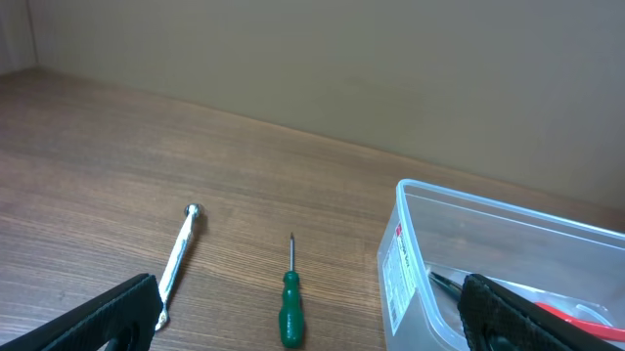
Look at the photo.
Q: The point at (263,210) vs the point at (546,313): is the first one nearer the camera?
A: No.
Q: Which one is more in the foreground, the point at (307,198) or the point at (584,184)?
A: Closer: the point at (307,198)
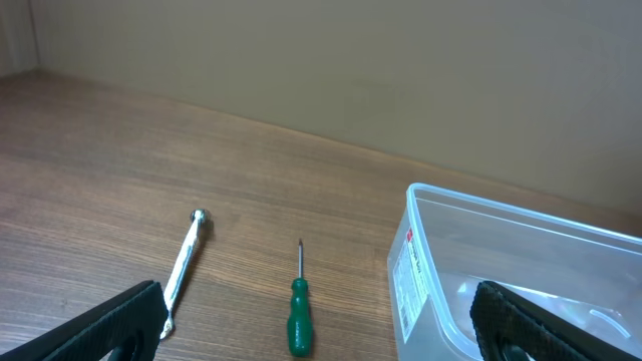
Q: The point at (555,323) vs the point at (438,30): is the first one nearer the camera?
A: Yes.
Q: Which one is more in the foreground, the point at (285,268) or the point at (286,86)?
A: Closer: the point at (285,268)
